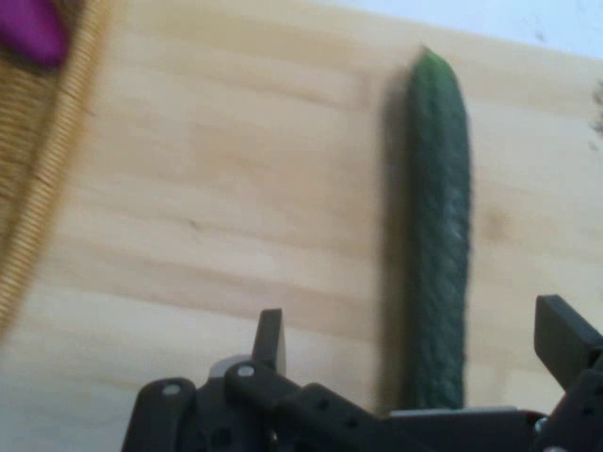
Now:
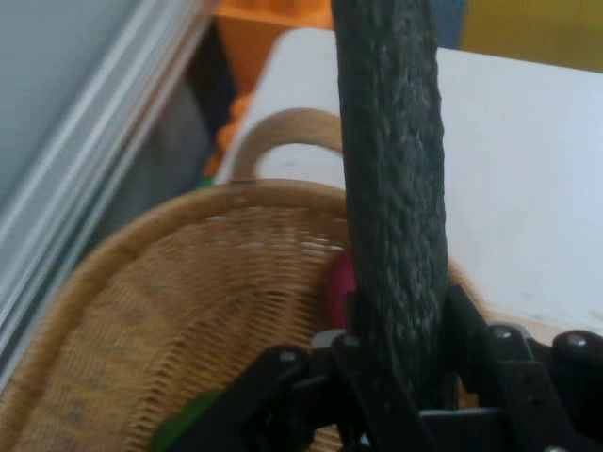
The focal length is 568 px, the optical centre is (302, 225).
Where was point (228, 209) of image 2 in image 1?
out of view
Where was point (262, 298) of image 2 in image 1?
out of view
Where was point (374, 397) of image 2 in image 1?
on the gripper
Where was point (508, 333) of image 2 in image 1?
on the gripper
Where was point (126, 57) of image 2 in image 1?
out of view
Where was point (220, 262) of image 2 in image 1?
out of view
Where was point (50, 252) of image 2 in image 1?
out of view
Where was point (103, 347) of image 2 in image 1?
out of view
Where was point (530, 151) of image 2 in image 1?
out of view
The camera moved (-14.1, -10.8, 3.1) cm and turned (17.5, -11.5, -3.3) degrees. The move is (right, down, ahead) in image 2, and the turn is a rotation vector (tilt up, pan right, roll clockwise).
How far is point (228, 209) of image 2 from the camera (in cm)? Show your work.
Match in image 1: out of view, so can't triangulate
Depth ~ 37.2 cm
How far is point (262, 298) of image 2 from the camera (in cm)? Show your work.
Match in image 1: out of view, so can't triangulate
Depth ~ 38.9 cm
